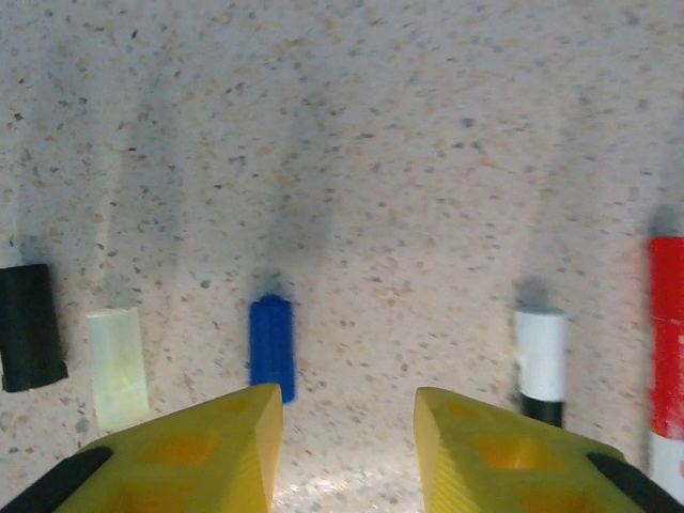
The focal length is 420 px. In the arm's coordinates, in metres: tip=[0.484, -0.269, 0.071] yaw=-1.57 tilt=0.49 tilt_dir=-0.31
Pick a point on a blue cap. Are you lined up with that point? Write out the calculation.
Blue cap: at (271, 344)
Spot straight below the gripper: (323, 350)
Offset right in the image ≈ -0.018 m
Offset up in the image ≈ 0.004 m
Image right, in the arm's axes = (cos(yaw), sin(yaw)) = (cos(-1.57), sin(-1.57)) = (0.001, -1.000)
Image up, in the arm's axes = (-sin(yaw), cos(yaw)) = (1.000, 0.001)
Move = offset right × image right + offset up × image up = -0.018 × (0.001, -1.000) + 0.004 × (1.000, 0.001) = (0.004, 0.018) m
Target = tip + move = (0.484, -0.269) + (0.004, 0.018) = (0.488, -0.251) m
Distance to move = √(0.004² + 0.018²) = 0.018 m
Lined up (within 0.02 m)? 0.018 < 0.02, so yes
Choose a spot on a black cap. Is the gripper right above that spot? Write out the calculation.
Black cap: at (27, 326)
Spot straight below the gripper: (323, 350)
Offset right in the image ≈ -0.092 m
Offset up in the image ≈ 0.012 m
Image right, in the arm's axes = (cos(yaw), sin(yaw)) = (cos(-1.57), sin(-1.57)) = (0.001, -1.000)
Image up, in the arm's axes = (-sin(yaw), cos(yaw)) = (1.000, 0.001)
Move = offset right × image right + offset up × image up = -0.092 × (0.001, -1.000) + 0.012 × (1.000, 0.001) = (0.012, 0.092) m
Target = tip + move = (0.484, -0.269) + (0.012, 0.092) = (0.496, -0.177) m
Distance to move = √(0.012² + 0.092²) = 0.093 m
Lined up (within 0.02 m)? 0.093 ≥ 0.02, so no
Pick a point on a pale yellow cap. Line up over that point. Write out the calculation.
Pale yellow cap: at (115, 366)
Spot straight below the gripper: (323, 350)
Offset right in the image ≈ -0.070 m
Offset up in the image ≈ -0.004 m
Image right, in the arm's axes = (cos(yaw), sin(yaw)) = (cos(-1.57), sin(-1.57)) = (0.001, -1.000)
Image up, in the arm's axes = (-sin(yaw), cos(yaw)) = (1.000, 0.001)
Move = offset right × image right + offset up × image up = -0.070 × (0.001, -1.000) + (-0.004) × (1.000, 0.001) = (-0.004, 0.070) m
Target = tip + move = (0.484, -0.269) + (-0.004, 0.070) = (0.480, -0.199) m
Distance to move = √((-0.004)² + 0.070²) = 0.070 m
Already lined up (within 0.02 m)? 0.070 ≥ 0.02, so no
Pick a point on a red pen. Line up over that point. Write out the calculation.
Red pen: at (667, 342)
Spot straight below the gripper: (323, 350)
Offset right in the image ≈ 0.128 m
Offset up in the image ≈ 0.002 m
Image right, in the arm's axes = (cos(yaw), sin(yaw)) = (cos(-1.57), sin(-1.57)) = (0.001, -1.000)
Image up, in the arm's axes = (-sin(yaw), cos(yaw)) = (1.000, 0.001)
Move = offset right × image right + offset up × image up = 0.128 × (0.001, -1.000) + 0.002 × (1.000, 0.001) = (0.002, -0.128) m
Target = tip + move = (0.484, -0.269) + (0.002, -0.128) = (0.486, -0.397) m
Distance to move = √(0.002² + (-0.128)²) = 0.128 m
Already lined up (within 0.02 m)? 0.128 ≥ 0.02, so no
